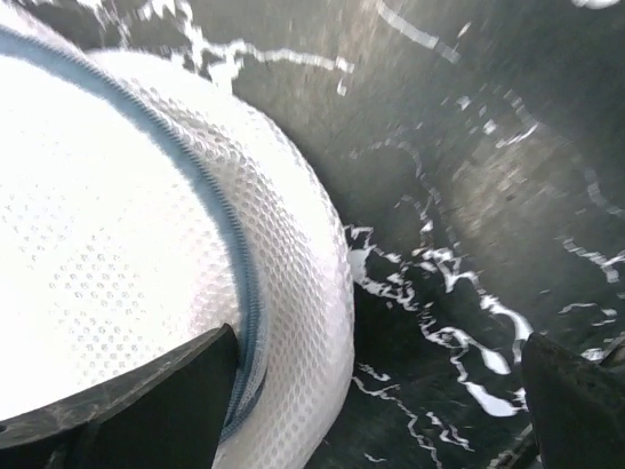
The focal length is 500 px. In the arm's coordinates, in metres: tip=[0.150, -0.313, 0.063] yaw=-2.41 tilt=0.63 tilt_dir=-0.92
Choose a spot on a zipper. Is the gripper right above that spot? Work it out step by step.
Zipper: at (127, 103)
Going straight down, the gripper lands at: (372, 293)
Error right in the image ~ -0.067 m
Error up in the image ~ 0.068 m
Image right, in the arm's axes = (cos(yaw), sin(yaw)) = (cos(-2.41), sin(-2.41)) = (-0.744, -0.668)
Image up, in the arm's axes = (-sin(yaw), cos(yaw)) = (0.668, -0.744)
Move = error right * image right + error up * image up = -0.067 * (-0.744, -0.668) + 0.068 * (0.668, -0.744) = (0.095, -0.006) m
Goal = tip + move = (0.150, -0.313) + (0.095, -0.006) = (0.245, -0.319) m
Length of the move = sqrt(0.095**2 + (-0.006)**2) = 0.095 m
Lined up (within 0.02 m)? 0.095 >= 0.02, so no
